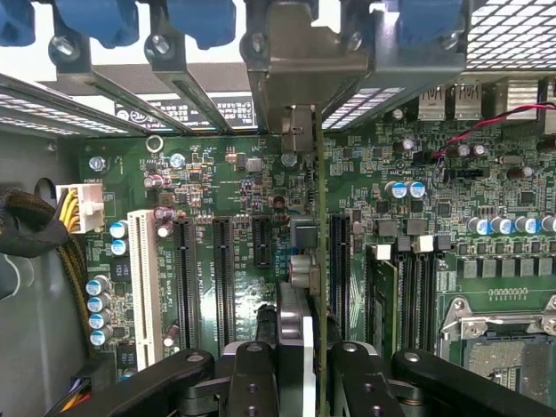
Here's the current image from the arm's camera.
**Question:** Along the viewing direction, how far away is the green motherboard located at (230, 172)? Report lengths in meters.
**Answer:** 0.183 meters

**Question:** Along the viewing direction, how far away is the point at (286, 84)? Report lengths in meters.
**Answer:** 0.086 meters

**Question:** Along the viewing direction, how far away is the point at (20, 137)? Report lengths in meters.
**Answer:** 0.148 meters

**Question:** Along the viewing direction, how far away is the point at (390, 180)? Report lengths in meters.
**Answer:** 0.187 meters

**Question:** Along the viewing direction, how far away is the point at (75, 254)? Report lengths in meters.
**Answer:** 0.177 meters

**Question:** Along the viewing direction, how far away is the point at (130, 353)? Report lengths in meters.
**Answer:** 0.186 meters

